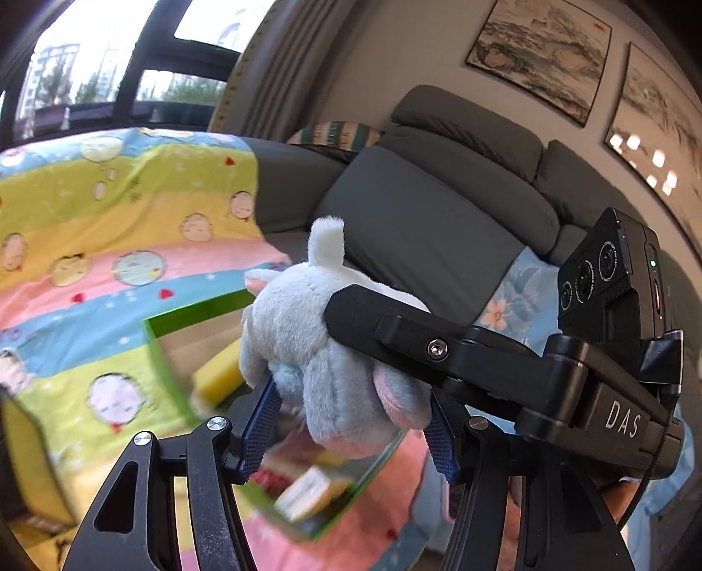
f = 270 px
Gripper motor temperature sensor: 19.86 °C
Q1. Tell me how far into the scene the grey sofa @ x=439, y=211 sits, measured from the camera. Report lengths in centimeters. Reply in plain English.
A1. Maybe 68.2 centimeters.

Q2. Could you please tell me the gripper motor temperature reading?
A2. 19.86 °C

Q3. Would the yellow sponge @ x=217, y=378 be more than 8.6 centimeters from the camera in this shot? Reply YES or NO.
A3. YES

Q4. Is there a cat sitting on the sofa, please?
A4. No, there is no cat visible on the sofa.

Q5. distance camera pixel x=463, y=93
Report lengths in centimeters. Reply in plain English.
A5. Looks like 78.6 centimeters.

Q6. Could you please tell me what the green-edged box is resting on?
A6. A colourful striped cloth with cartoon faces

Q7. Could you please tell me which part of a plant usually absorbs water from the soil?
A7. The roots

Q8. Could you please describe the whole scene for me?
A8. A black gripper is holding a pale plush toy above an open green-edged box with assorted items inside. The box rests on a colourful striped cloth printed with cartoon faces. Behind it are a dark grey sofa, a window with a curtain, and framed landscape pictures on the wall.

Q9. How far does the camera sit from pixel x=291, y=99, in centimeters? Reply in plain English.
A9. 86.8 centimeters.

